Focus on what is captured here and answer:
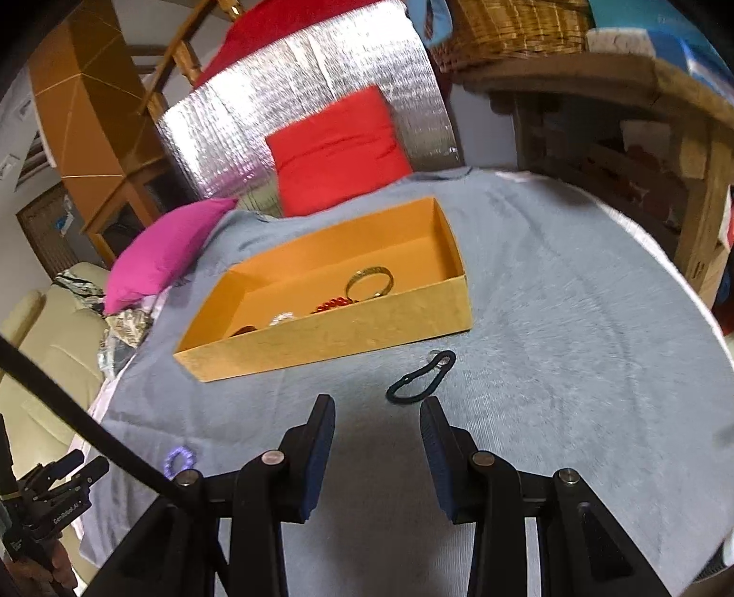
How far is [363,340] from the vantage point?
275mm

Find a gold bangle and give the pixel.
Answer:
(370, 281)

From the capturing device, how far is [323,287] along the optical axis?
411mm

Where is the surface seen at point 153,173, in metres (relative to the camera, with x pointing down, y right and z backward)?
(-0.506, -0.820, -0.830)

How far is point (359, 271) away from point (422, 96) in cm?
74.5

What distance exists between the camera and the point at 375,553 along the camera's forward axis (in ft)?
0.464

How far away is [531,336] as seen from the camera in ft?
0.756

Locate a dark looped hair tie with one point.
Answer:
(420, 379)

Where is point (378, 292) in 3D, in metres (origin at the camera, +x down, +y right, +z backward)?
(-0.007, 0.013, -0.346)

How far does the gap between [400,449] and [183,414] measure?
31.2 centimetres

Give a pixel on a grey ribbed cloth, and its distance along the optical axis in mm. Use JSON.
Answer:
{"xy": [584, 334], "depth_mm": 208}

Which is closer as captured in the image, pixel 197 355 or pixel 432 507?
pixel 432 507

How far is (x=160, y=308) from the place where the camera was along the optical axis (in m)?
0.678

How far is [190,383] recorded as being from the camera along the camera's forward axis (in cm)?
37.2

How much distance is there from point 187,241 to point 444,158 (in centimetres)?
84.2

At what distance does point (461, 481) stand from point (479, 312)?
9.03 inches

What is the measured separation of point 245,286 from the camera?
0.492m

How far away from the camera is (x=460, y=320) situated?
0.252 metres

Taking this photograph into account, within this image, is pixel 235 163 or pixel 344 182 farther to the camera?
pixel 235 163

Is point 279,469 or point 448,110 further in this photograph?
point 448,110
